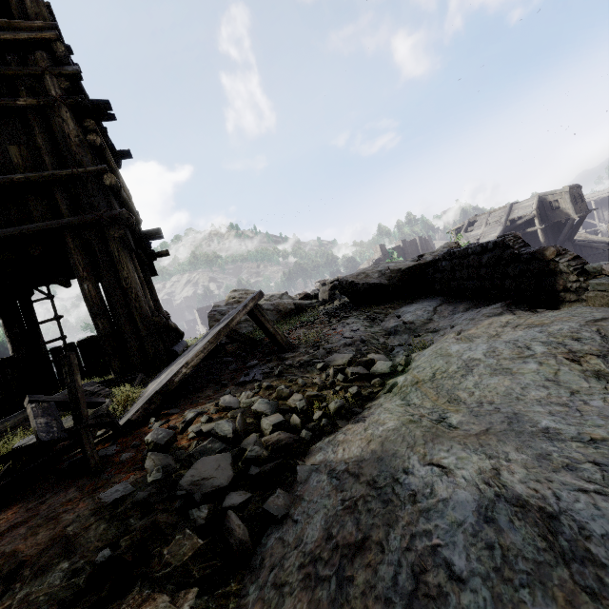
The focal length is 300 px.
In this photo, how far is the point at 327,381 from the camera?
2.93 meters

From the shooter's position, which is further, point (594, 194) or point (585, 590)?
point (594, 194)

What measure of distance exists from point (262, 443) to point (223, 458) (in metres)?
0.28

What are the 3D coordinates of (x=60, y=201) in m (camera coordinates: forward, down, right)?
(5.30, -1.80, -4.25)

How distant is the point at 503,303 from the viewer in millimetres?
3504

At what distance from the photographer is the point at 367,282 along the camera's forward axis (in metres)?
6.25

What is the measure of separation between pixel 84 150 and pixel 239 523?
264 inches

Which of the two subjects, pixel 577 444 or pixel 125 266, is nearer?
pixel 577 444

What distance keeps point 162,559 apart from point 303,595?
61 cm

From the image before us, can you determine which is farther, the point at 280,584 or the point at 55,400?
the point at 55,400

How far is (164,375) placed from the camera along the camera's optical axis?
3408 mm

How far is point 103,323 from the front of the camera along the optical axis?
17.4ft

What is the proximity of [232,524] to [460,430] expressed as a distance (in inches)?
45.4

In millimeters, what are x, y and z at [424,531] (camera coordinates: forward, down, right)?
(1036, 772, 410)

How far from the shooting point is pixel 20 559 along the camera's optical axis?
128 cm

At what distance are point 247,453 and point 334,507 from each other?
588 millimetres

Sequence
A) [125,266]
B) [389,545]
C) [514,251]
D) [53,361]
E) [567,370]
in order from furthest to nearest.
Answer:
[53,361]
[125,266]
[514,251]
[567,370]
[389,545]

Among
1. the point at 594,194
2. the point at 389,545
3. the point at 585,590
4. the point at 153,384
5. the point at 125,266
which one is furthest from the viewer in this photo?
the point at 594,194

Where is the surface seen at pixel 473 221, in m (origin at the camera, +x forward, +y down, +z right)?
(36.78, -10.06, 20.40)

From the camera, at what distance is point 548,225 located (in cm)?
2980

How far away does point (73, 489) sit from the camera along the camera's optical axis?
1737mm

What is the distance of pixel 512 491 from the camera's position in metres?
1.05

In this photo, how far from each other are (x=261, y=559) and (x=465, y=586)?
73 cm
